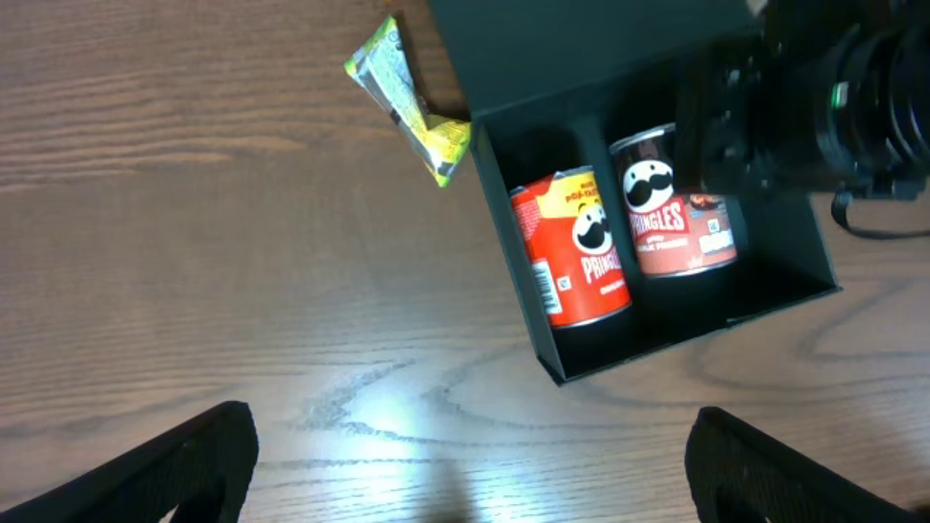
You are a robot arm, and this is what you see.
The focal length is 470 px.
What's the camera depth reading for the lid at (534, 48) (inches)? Use a full sentence.
Answer: From the viewpoint of this photo, the lid at (534, 48) is 12.4 inches away.
What's the camera depth reading for the can at (560, 212) (inches)? Use a full sentence.
Answer: From the viewpoint of this photo, the can at (560, 212) is 12.2 inches away.
How far must the end effector travel sideways and vertically to aim directly at the lid at (534, 48) (inches)? Use a full sentence.
Answer: The planar move that aligns the end effector with the lid at (534, 48) is 1.7 inches to the right and 2.4 inches up.
How far to the left or right of where the gripper is pointing is the can at (560, 212) (inches)? Use a full sentence.
Answer: Seen from the wrist camera, the can at (560, 212) is offset from the fingertips by 2.4 inches to the right.
